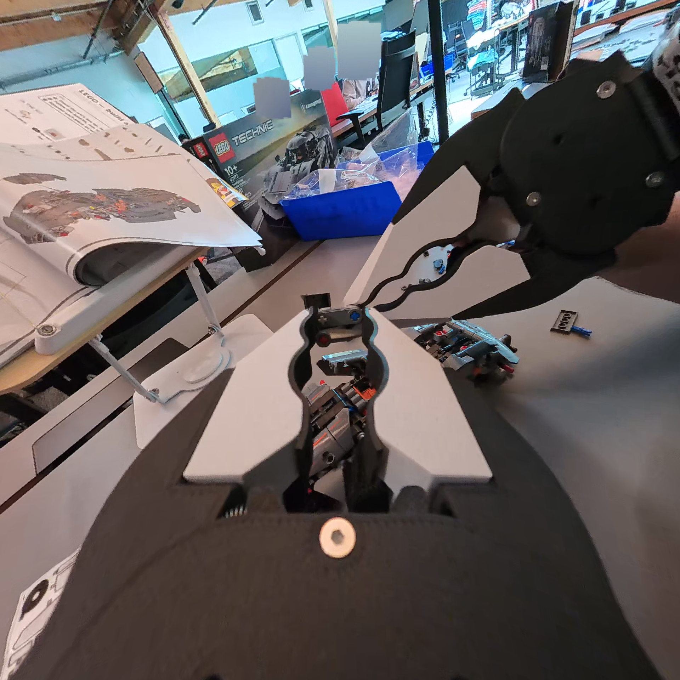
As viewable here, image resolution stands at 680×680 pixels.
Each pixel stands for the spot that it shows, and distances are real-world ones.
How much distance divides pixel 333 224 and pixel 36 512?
63.8 cm

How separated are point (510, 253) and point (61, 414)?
0.678 meters

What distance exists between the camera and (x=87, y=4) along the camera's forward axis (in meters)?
4.425

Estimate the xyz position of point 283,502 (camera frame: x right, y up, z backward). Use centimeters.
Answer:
(-4.1, -11.9, -21.0)

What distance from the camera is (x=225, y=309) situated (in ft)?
1.885

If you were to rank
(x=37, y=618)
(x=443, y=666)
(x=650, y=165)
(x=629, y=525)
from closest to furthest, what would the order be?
(x=443, y=666) → (x=650, y=165) → (x=629, y=525) → (x=37, y=618)

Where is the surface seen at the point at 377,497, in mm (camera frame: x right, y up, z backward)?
(29, -121, -219)

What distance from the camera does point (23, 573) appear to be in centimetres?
28.7

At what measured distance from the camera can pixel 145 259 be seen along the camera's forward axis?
1.015ft

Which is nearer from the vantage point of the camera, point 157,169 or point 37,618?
point 37,618

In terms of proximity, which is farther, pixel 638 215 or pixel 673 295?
pixel 673 295

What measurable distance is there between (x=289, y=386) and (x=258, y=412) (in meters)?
0.012

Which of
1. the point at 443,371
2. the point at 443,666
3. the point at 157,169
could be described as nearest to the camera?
the point at 443,666

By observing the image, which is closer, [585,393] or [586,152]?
[586,152]

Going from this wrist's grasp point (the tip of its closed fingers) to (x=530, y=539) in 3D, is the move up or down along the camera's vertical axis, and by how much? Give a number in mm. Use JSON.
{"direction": "down", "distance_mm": 52}

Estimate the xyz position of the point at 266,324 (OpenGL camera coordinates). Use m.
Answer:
(-0.124, 0.027, -0.480)

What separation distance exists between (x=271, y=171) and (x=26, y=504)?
674 millimetres

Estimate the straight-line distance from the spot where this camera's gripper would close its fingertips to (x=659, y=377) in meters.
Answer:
0.272

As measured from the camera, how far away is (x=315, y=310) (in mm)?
133

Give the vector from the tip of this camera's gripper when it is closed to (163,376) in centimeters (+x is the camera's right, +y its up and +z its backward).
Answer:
(-28.4, -7.4, -30.7)

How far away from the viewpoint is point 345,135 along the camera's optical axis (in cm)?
227.4

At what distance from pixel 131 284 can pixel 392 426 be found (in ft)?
1.087

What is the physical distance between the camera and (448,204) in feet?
0.452

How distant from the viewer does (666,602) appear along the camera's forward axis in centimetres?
15.1

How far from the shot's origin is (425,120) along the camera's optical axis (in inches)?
135.57

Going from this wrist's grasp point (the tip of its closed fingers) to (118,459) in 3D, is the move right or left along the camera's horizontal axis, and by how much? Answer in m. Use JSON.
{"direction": "left", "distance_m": 0.282}
